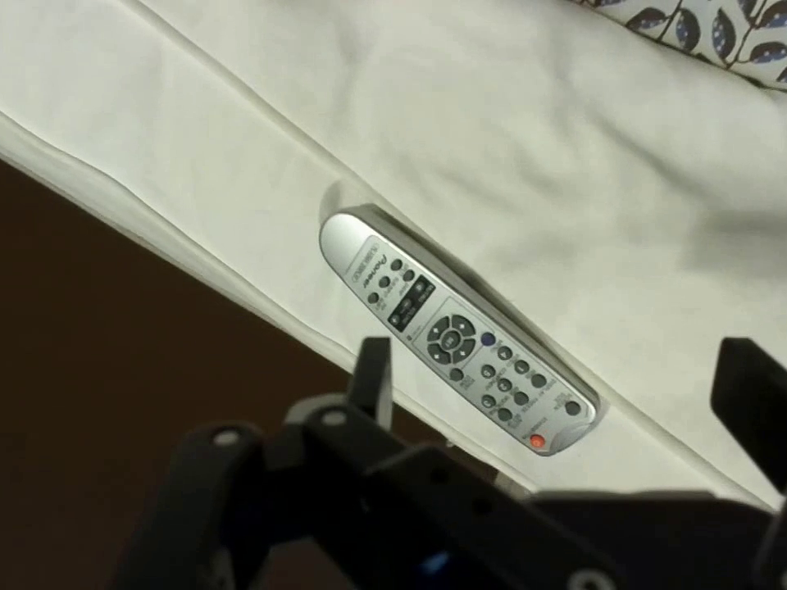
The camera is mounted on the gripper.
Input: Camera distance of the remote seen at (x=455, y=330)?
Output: 29.6 cm
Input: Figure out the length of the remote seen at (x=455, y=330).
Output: 16.7 cm
